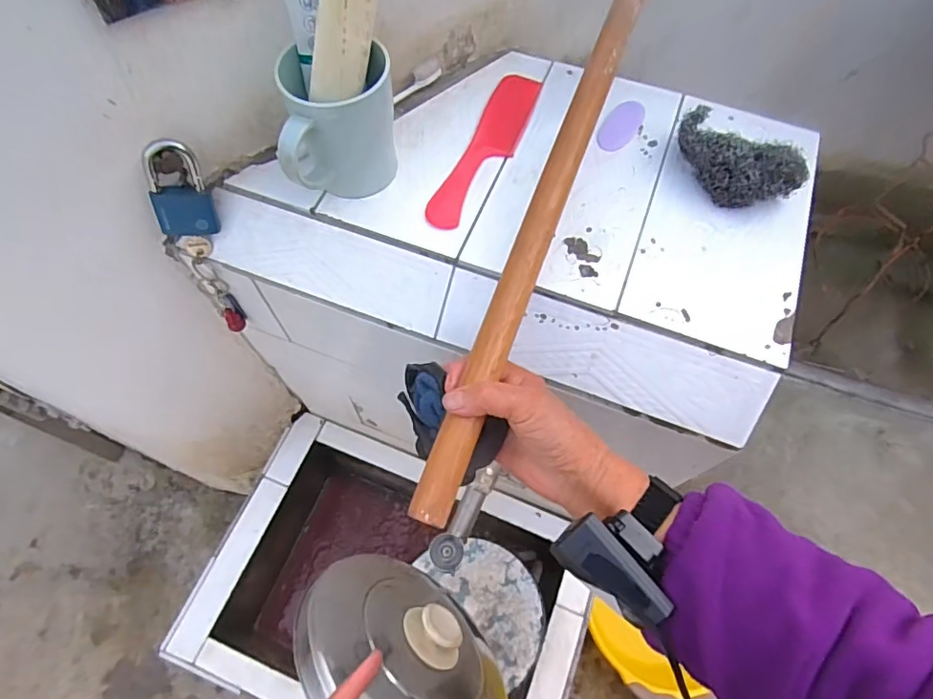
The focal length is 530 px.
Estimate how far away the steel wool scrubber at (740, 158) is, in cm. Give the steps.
Edges: (678, 128), (803, 185)
Actual size ≈ 12.2 cm
Size in pixels = √((803 − 678)² + (185 − 128)²) = 137 px
Distance = focal length × actual size ÷ size in pixels = 530 × 12.2 ÷ 137 = 47.2 cm
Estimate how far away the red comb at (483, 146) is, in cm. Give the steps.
Edges: (529, 78), (440, 230)
Actual size ≈ 16.9 cm
Size in pixels = √((529 − 440)² + (230 − 78)²) = 176 px
Distance = focal length × actual size ÷ size in pixels = 530 × 16.9 ÷ 176 = 50.9 cm
